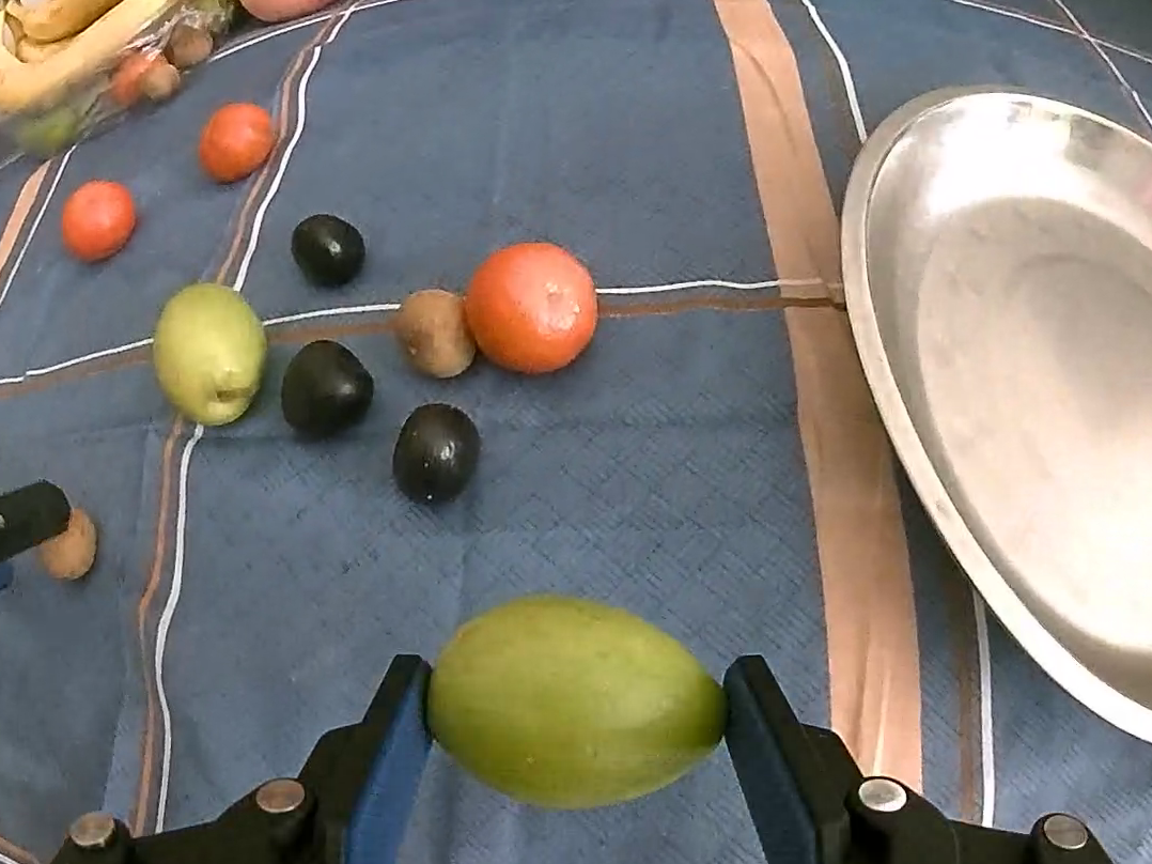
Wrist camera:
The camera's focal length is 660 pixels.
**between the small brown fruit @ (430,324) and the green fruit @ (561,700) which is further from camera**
I think the small brown fruit.

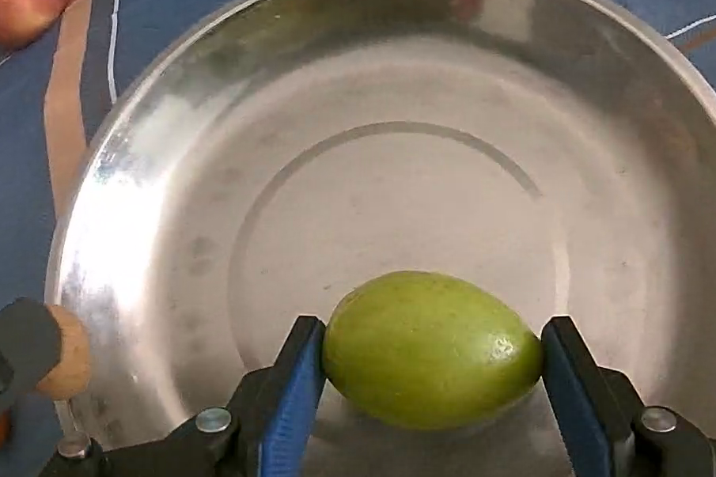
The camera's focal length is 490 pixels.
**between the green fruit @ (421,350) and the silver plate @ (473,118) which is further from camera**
I think the silver plate.

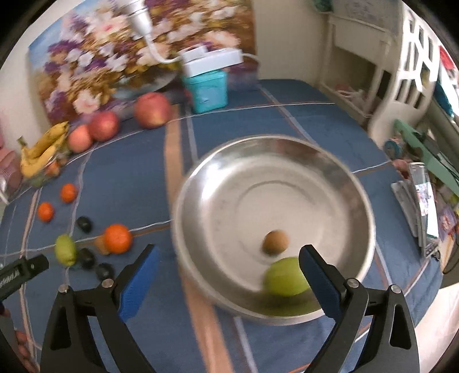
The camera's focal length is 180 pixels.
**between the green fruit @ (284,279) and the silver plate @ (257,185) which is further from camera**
I think the silver plate.

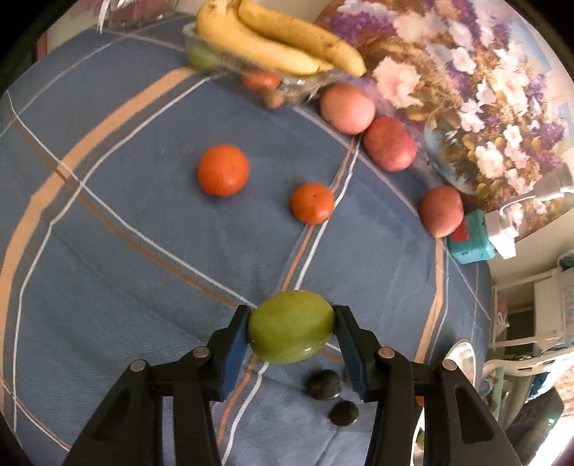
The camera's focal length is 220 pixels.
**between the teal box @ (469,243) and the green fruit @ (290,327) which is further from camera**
I think the teal box.

